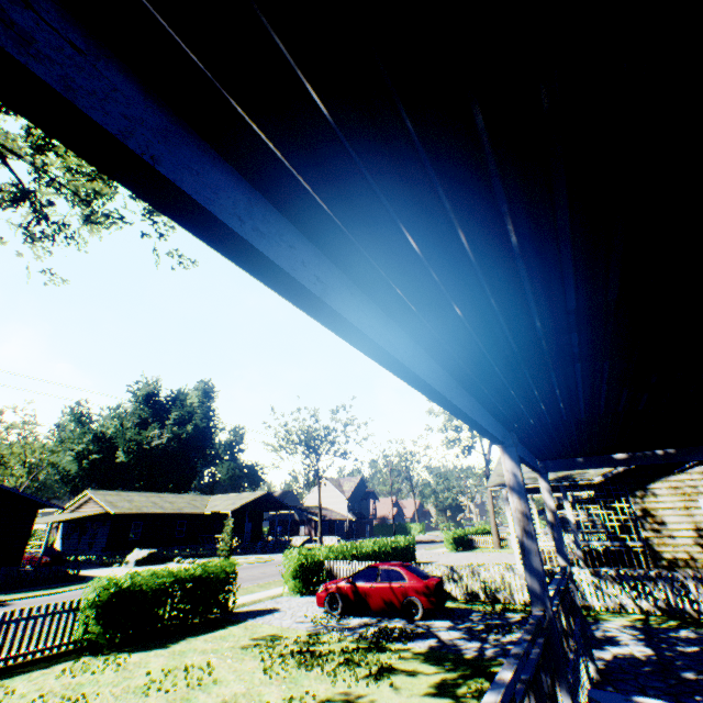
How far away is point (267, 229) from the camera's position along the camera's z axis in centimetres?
153

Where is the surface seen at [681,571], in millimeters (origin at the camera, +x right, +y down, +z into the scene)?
(12369, 8253, 13172)

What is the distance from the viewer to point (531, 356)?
321 cm

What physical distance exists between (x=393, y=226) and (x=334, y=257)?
1.22 ft

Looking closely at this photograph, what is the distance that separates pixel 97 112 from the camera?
0.98 m

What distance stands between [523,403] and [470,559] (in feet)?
98.6

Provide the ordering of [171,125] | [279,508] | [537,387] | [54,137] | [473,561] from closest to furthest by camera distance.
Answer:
1. [54,137]
2. [171,125]
3. [537,387]
4. [473,561]
5. [279,508]

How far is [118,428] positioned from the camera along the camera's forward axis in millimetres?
58094

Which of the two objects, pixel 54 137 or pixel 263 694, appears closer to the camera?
pixel 54 137

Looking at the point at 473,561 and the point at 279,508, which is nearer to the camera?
the point at 473,561

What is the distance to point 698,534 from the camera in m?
13.3

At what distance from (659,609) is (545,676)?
1266 centimetres

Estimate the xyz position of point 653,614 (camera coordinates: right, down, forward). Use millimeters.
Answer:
(10314, 8999, 12023)

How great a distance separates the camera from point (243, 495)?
1743 inches

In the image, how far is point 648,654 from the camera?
8.70 metres

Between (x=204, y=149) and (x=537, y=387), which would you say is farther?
(x=537, y=387)

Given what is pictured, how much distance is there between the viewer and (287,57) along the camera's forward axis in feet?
3.59

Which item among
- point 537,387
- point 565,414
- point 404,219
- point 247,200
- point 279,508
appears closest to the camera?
point 247,200

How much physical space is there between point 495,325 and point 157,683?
35.2 ft

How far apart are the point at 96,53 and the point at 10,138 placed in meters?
17.7

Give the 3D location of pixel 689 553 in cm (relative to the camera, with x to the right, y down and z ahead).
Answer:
(1272, 759, 1323)

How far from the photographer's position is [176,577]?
12.0m

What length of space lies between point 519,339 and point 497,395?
1.53 metres
